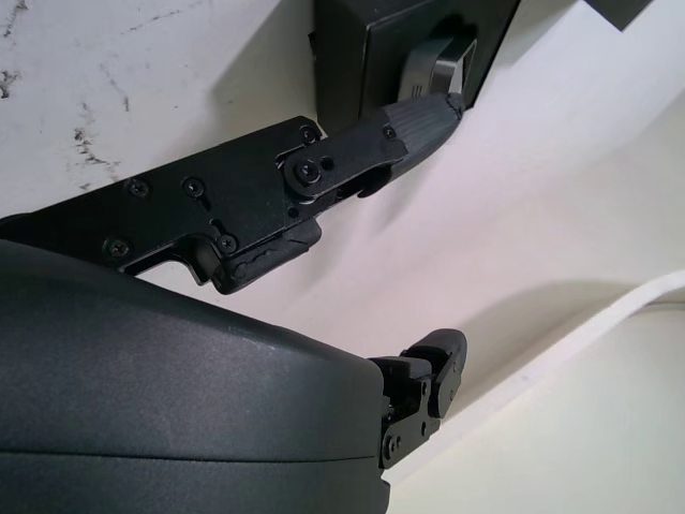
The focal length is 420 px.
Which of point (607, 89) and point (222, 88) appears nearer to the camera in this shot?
point (222, 88)

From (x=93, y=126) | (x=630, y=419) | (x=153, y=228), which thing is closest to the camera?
(x=153, y=228)

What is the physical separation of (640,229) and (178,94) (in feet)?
3.916

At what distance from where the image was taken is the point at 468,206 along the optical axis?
0.585 meters

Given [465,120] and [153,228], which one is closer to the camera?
[153,228]

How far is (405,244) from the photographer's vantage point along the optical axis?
0.564m

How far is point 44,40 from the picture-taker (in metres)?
0.132

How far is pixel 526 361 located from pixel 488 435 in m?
0.184

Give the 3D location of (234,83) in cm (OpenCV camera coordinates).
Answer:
(-4.7, -7.6, 18.5)

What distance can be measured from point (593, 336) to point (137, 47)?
87.1cm

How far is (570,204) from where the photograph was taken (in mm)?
1077

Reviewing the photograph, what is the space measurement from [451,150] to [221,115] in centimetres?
24.5

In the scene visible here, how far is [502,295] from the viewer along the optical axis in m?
1.023

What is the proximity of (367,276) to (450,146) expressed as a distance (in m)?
0.252

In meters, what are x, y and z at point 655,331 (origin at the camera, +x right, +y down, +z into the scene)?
(0.715, 0.169, 0.938)

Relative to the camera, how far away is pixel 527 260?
3.424 ft

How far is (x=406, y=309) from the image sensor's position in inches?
39.91

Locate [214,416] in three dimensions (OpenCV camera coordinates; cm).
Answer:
(-1.8, 2.3, 6.0)

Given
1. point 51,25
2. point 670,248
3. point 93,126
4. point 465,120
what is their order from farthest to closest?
point 670,248 → point 465,120 → point 93,126 → point 51,25

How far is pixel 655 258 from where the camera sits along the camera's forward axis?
1.014 meters

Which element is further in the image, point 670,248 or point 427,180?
point 670,248

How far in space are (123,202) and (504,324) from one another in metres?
1.038

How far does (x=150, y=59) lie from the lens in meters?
0.155
